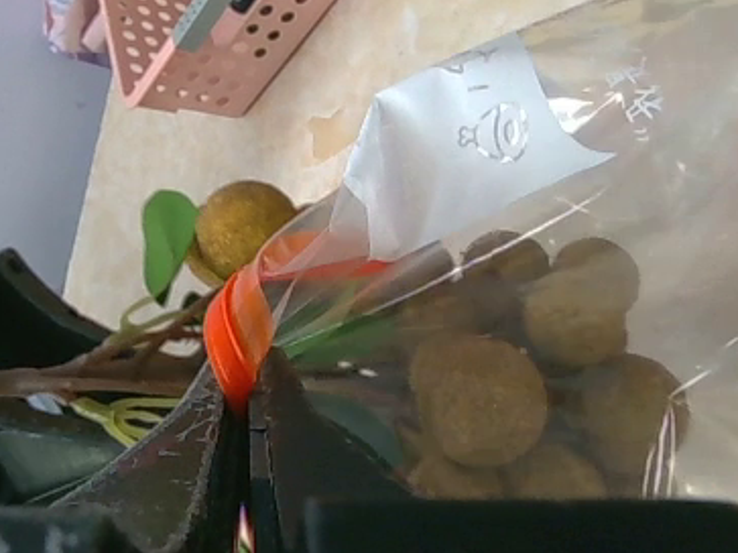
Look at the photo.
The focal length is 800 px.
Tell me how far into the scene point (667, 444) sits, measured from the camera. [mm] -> Roughly 201 mm.
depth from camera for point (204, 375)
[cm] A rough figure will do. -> Roughly 12 cm from the viewpoint.
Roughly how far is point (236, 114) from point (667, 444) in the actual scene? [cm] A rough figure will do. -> I get 38 cm.
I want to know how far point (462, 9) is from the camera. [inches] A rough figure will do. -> About 15 in.
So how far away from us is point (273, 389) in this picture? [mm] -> 116 mm, roughly.
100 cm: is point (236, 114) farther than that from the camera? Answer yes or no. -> no
